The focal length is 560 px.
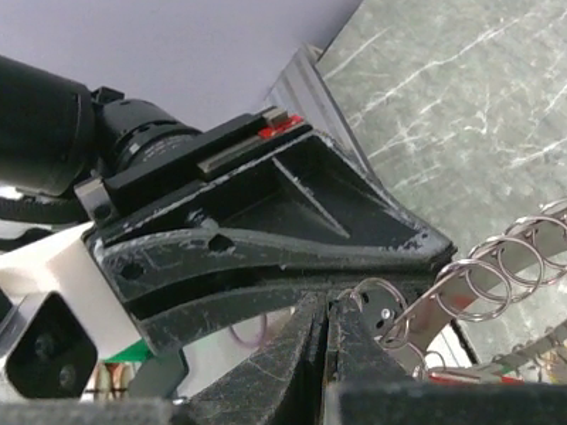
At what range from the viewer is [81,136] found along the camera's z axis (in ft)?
0.862

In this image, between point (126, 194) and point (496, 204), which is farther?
point (496, 204)

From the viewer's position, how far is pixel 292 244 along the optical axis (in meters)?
0.195

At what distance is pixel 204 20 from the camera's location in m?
0.670

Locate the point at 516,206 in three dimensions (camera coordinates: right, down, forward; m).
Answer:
(0.195, -0.006, 0.447)

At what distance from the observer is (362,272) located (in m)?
0.195

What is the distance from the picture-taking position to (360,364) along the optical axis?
3.63 inches

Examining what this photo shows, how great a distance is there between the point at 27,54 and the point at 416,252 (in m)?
0.590

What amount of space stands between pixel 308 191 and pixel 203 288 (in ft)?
0.177

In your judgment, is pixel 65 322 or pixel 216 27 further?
pixel 216 27

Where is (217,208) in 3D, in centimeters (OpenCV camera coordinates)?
(-2.4, -0.1, 21.1)

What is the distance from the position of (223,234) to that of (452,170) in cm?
36.0

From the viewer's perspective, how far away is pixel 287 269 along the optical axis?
205 millimetres

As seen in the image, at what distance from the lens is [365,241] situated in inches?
7.55

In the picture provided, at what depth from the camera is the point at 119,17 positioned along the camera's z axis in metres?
0.640

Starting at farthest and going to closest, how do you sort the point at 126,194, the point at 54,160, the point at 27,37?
1. the point at 27,37
2. the point at 54,160
3. the point at 126,194

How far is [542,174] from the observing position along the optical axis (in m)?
0.434

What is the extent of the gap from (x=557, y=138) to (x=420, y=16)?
8.83 inches

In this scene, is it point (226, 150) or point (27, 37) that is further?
point (27, 37)

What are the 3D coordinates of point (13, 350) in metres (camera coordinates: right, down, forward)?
(-0.090, 0.047, 0.197)

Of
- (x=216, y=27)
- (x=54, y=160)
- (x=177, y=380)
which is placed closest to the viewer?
(x=54, y=160)

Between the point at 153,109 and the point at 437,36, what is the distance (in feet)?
1.201

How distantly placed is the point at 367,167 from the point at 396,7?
181 millimetres
